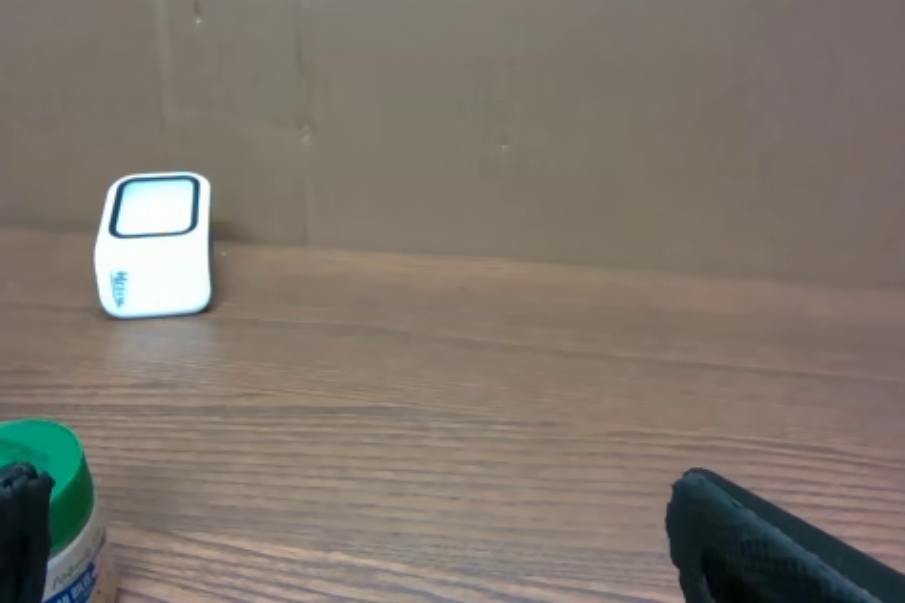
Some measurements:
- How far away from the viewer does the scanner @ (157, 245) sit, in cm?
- around 50.3 centimetres
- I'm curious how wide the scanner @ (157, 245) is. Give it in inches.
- around 3.6 inches
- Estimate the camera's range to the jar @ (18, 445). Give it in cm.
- around 25.4 centimetres
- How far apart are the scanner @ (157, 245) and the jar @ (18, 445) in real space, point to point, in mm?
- around 267 millimetres
